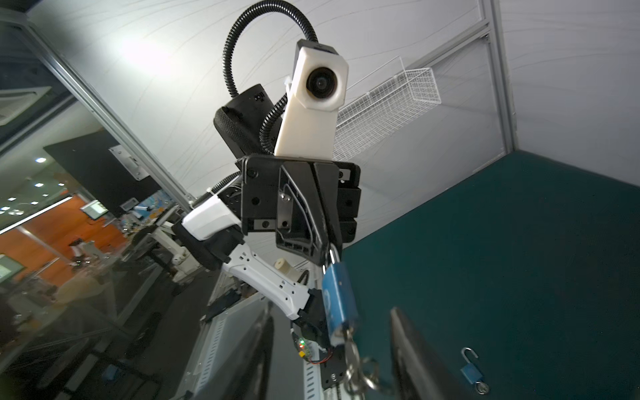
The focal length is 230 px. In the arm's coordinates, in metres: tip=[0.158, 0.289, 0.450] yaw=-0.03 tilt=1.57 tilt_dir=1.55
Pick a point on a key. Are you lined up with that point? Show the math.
Key: at (350, 346)
Going straight down, the gripper lands at: (329, 321)
Offset right in the image ≈ 0.007 m
Offset up in the image ≈ -0.008 m
Image right, in the arm's axes = (cos(yaw), sin(yaw)) = (cos(-0.03), sin(-0.03)) = (1.000, -0.030)
Image up, in the arm's axes = (-sin(yaw), cos(yaw)) = (0.030, 1.000)
Move = offset right × image right + offset up × image up = 0.007 × (1.000, -0.030) + (-0.008) × (0.030, 1.000) = (0.007, -0.008) m
Goal = tip + move = (0.158, 0.289) + (0.007, -0.008) = (0.165, 0.281) m
Length of the move = √(0.007² + (-0.008)²) = 0.011 m
Lined up (within 0.02 m)? 0.011 < 0.02, so yes
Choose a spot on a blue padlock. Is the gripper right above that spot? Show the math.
Blue padlock: at (337, 297)
Going straight down, the gripper lands at: (329, 321)
Offset right in the image ≈ 0.007 m
Offset up in the image ≈ 0.005 m
Image right, in the arm's axes = (cos(yaw), sin(yaw)) = (cos(-0.03), sin(-0.03)) = (1.000, -0.030)
Image up, in the arm's axes = (-sin(yaw), cos(yaw)) = (0.030, 1.000)
Move = offset right × image right + offset up × image up = 0.007 × (1.000, -0.030) + 0.005 × (0.030, 1.000) = (0.007, 0.005) m
Goal = tip + move = (0.158, 0.289) + (0.007, 0.005) = (0.165, 0.294) m
Length of the move = √(0.007² + 0.005²) = 0.009 m
Lined up (within 0.02 m)? 0.009 < 0.02, so yes
